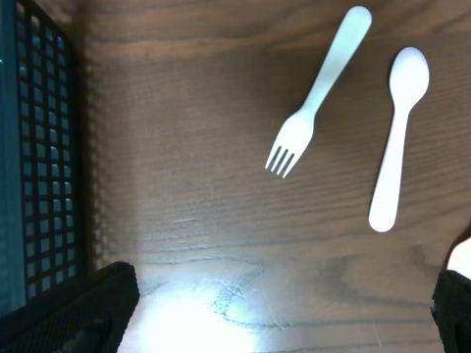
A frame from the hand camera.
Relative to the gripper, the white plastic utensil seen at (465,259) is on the right.
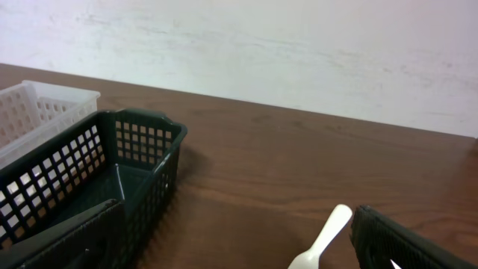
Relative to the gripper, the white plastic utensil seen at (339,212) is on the right.
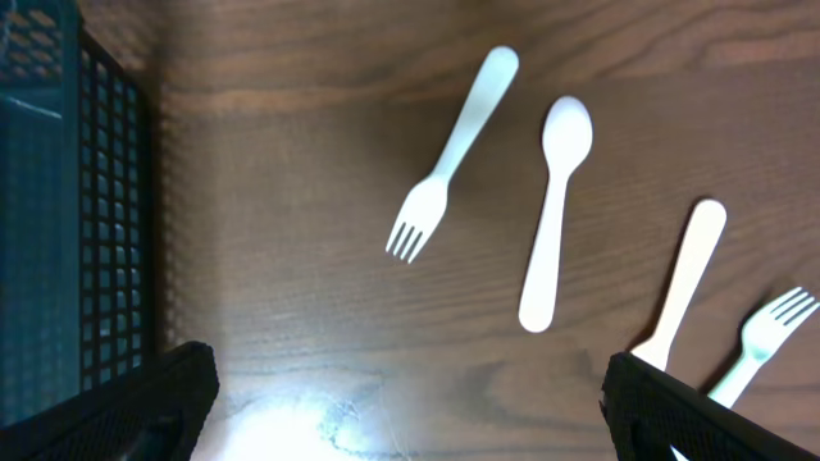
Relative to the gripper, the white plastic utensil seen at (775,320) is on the right.
